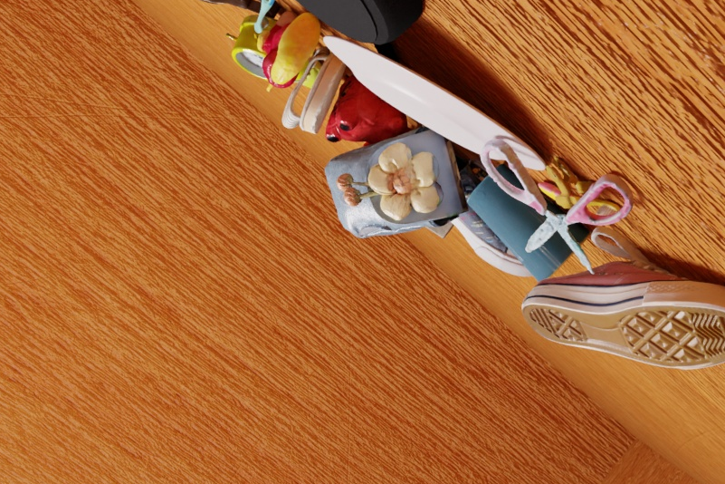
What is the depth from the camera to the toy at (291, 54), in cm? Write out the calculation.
Edges: (306, 11), (275, 87)
Real size parallel to the image plane ≈ 9.6 cm
Size in the image = sqrt((306 - 275)^2 + (87 - 11)^2) = 82 px
Focal length ≈ 830 px
Distance from the camera = focal length * real size / size in the image = 830 * 9.6 / 82 = 97.2 cm
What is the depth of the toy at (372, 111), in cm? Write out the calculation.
Edges: (325, 127), (411, 127)
Real size parallel to the image plane ≈ 10.8 cm
Size in the image = 411 - 325 = 86 px
Distance from the camera = focal length * real size / size in the image = 830 * 10.8 / 86 = 104.2 cm
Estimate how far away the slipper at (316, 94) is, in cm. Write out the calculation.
Edges: (331, 53), (299, 127)
Real size parallel to the image plane ≈ 10.3 cm
Size in the image = sqrt((331 - 299)^2 + (127 - 53)^2) = 81 px
Distance from the camera = focal length * real size / size in the image = 830 * 10.3 / 81 = 105.5 cm
